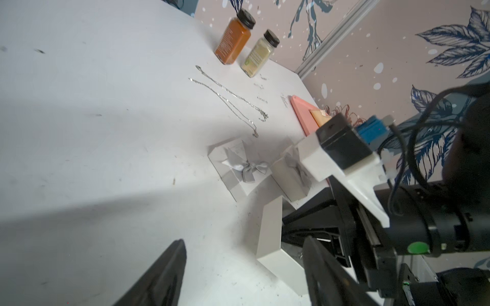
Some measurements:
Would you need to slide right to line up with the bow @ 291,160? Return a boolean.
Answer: True
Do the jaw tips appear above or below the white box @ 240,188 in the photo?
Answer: Below
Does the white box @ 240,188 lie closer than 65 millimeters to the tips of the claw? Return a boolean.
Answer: False
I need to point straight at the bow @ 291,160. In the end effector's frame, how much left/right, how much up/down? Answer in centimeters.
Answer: right by 8.5, down by 6.5
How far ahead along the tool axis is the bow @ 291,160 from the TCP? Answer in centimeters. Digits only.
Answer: 20.2
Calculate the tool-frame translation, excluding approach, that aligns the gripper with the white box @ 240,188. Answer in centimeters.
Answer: left by 0.4, down by 5.8
